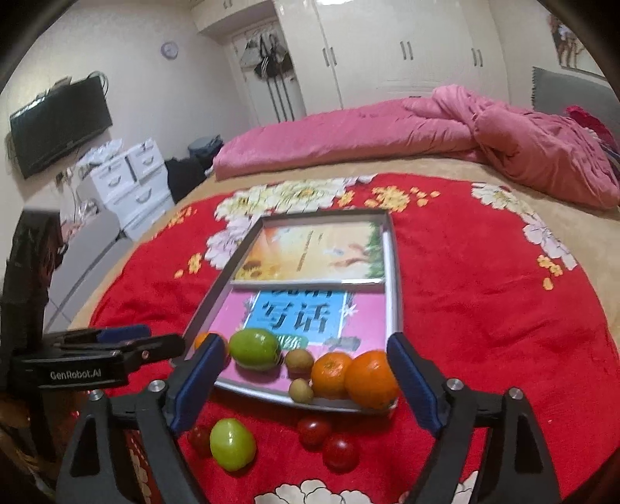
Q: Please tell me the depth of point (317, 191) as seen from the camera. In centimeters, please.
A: 50.0 centimeters.
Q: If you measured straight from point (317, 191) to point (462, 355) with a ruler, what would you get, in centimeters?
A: 42.5 centimeters.
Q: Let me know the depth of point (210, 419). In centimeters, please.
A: 18.9 centimeters.
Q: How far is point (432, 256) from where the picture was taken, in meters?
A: 0.286 meters.
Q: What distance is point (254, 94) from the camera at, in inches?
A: 102.2 inches.
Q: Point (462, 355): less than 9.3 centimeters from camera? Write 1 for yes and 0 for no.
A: 0
